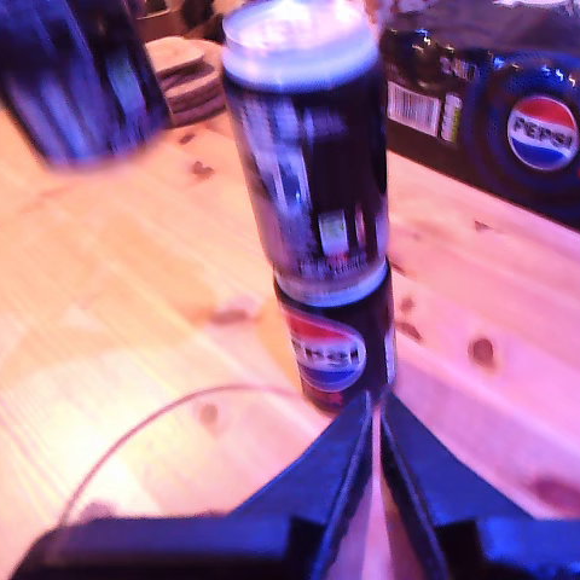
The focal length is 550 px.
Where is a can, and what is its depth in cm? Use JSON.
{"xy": [303, 81], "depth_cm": 19.4}
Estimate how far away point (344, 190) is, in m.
0.228
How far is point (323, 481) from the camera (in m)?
0.088
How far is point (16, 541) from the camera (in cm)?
30.3
